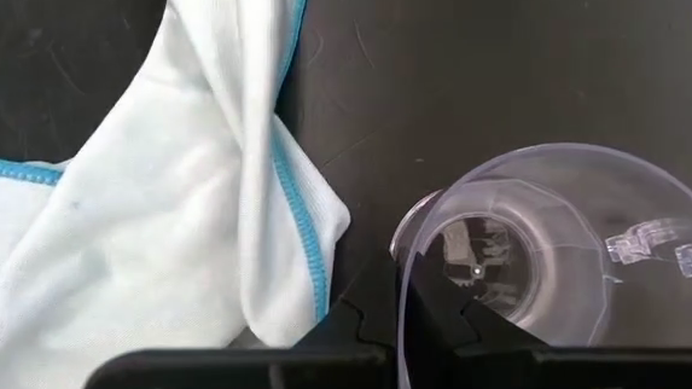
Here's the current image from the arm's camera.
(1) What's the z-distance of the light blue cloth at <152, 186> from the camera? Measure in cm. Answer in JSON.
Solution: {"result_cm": 14.6}
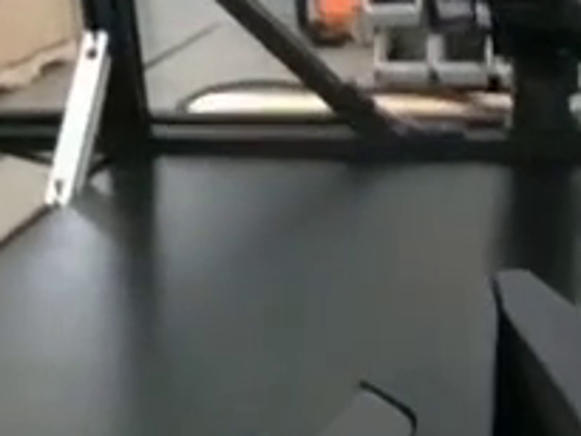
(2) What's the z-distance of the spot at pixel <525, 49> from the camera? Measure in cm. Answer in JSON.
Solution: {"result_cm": 70.0}
